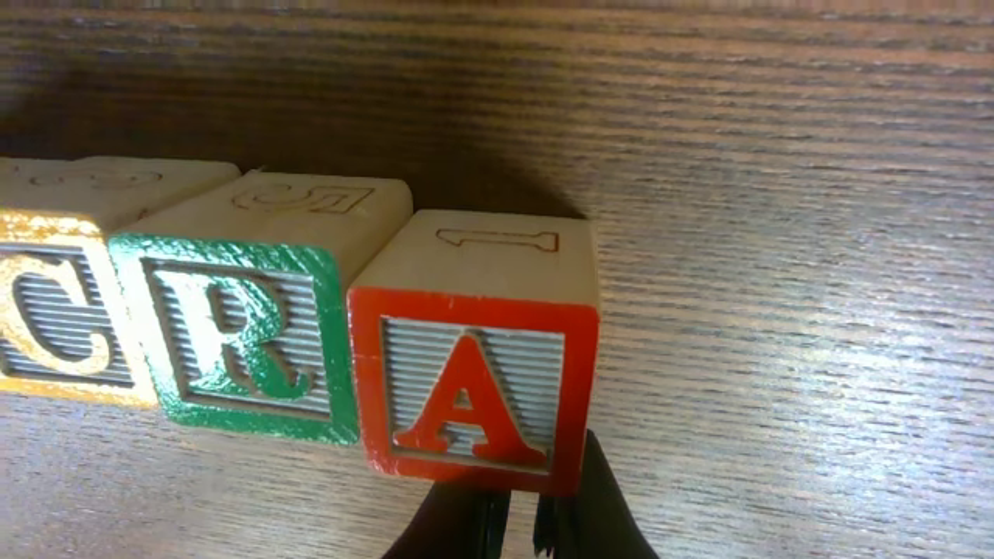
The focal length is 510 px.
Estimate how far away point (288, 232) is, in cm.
6.2
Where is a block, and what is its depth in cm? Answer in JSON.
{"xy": [474, 315], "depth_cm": 5.8}
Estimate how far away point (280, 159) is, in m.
0.087
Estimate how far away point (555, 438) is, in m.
0.064
